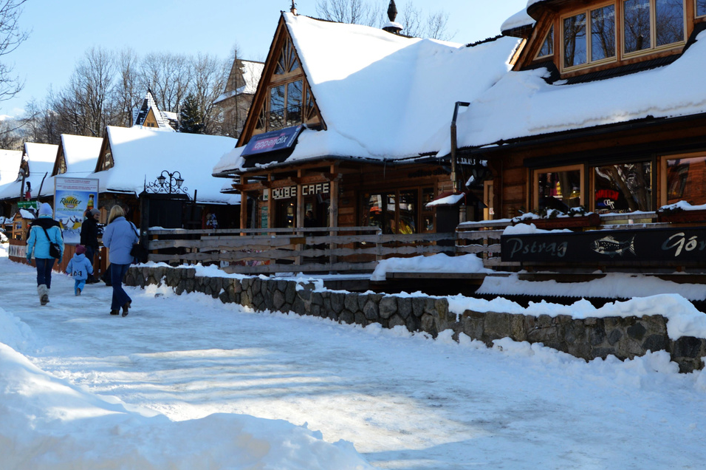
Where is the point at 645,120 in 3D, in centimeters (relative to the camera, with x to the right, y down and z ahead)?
(510, -200, 1272)

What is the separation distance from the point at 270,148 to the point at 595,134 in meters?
12.3

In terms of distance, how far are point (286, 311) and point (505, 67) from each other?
1057 centimetres

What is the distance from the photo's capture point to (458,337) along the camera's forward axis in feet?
33.6

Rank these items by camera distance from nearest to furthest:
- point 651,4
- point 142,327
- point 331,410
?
point 331,410 → point 142,327 → point 651,4

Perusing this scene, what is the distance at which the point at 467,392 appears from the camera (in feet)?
24.2

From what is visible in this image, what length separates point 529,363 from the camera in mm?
8927

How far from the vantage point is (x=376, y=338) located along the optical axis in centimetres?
1123

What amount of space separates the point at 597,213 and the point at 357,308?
443 cm

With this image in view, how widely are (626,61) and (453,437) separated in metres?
11.4

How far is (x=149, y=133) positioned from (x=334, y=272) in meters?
22.8

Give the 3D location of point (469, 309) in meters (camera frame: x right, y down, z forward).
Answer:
(1.58, 1.00, 10.12)

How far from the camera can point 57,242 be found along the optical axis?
15733 millimetres

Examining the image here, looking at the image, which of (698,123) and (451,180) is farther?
(451,180)

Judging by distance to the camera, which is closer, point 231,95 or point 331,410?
point 331,410

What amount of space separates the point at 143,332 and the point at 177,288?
6.68m

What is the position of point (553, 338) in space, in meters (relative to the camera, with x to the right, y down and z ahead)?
(2.45, 1.26, 9.07)

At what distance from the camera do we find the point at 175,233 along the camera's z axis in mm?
23160

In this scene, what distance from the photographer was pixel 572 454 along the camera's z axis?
17.2ft

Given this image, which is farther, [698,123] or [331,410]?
[698,123]

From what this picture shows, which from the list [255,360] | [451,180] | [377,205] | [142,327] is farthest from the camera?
[377,205]

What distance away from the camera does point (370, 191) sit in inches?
931

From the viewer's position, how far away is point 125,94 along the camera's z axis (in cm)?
7070
